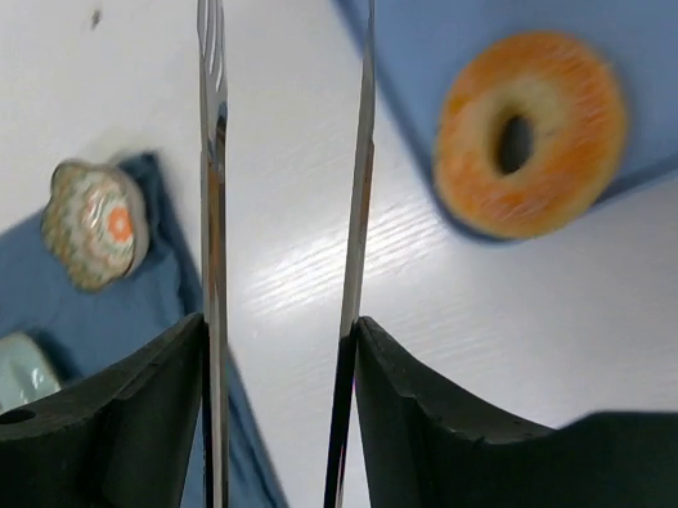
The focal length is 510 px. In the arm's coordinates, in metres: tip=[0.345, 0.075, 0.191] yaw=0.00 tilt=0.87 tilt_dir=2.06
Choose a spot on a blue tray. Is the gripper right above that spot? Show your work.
Blue tray: pixel (544, 8)
Where the gripper would land: (431, 261)
Error right in the picture: about 0.054 m
Error up in the picture: about 0.133 m
Picture right, in the arm's axes = (cos(yaw), sin(yaw)) = (cos(0.00), sin(0.00)) = (1.000, 0.000)
Picture up, in the arm's axes = (-sin(yaw), cos(yaw)) = (0.000, 1.000)
Move = error right * picture right + error up * picture up = 0.054 * (1.000, 0.000) + 0.133 * (0.000, 1.000) = (0.054, 0.133) m
New position = tip + move = (0.345, 0.075) + (0.054, 0.133) = (0.399, 0.208) m
Length of the move = sqrt(0.054^2 + 0.133^2) = 0.144 m
Lined up (within 0.02 m)? 0.144 >= 0.02, so no
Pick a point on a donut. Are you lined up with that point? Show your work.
Donut: pixel (577, 124)
Where the gripper would land: (431, 261)
Error right in the picture: about 0.072 m
Error up in the picture: about 0.070 m
Picture right, in the arm's axes = (cos(yaw), sin(yaw)) = (cos(0.00), sin(0.00)) = (1.000, 0.000)
Picture up, in the arm's axes = (-sin(yaw), cos(yaw)) = (0.000, 1.000)
Move = error right * picture right + error up * picture up = 0.072 * (1.000, 0.000) + 0.070 * (0.000, 1.000) = (0.072, 0.070) m
New position = tip + move = (0.345, 0.075) + (0.072, 0.070) = (0.417, 0.145) m
Length of the move = sqrt(0.072^2 + 0.070^2) = 0.100 m
Lined up (within 0.02 m)? 0.100 >= 0.02, so no
